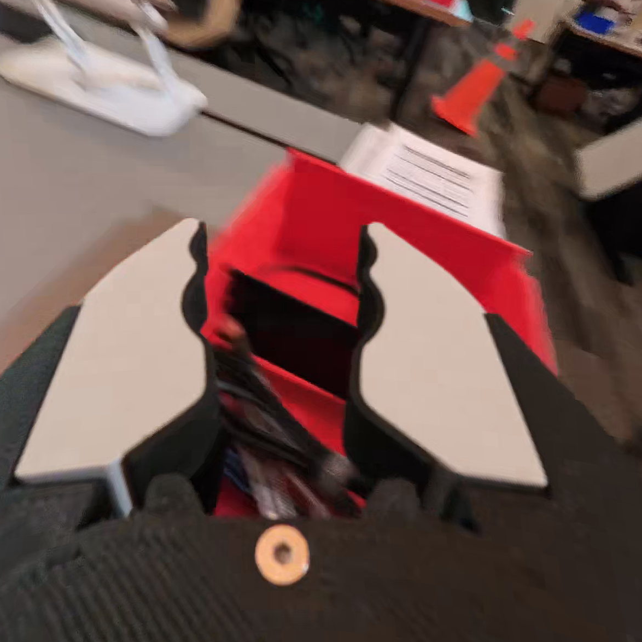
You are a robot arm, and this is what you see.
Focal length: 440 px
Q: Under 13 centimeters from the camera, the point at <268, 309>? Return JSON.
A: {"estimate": false}
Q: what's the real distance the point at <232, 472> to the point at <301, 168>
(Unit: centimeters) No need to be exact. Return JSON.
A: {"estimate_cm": 24}
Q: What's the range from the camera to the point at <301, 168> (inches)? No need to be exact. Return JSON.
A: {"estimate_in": 15}
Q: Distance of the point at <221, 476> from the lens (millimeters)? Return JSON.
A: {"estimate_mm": 280}
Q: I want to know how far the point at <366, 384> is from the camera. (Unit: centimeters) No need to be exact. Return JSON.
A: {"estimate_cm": 8}
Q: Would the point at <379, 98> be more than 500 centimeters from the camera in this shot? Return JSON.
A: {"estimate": false}
